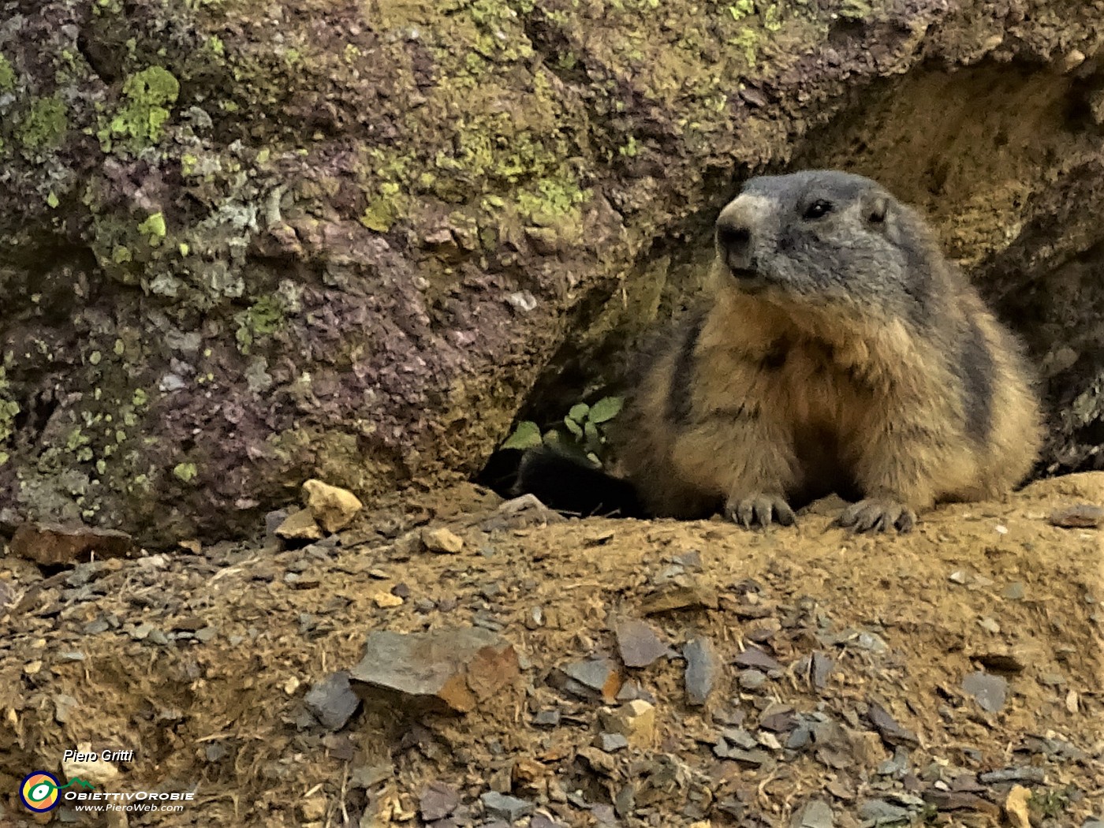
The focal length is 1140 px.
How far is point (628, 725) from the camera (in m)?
2.525
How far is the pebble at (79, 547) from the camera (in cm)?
350.0
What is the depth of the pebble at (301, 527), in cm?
347.3
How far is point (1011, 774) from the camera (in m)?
2.494
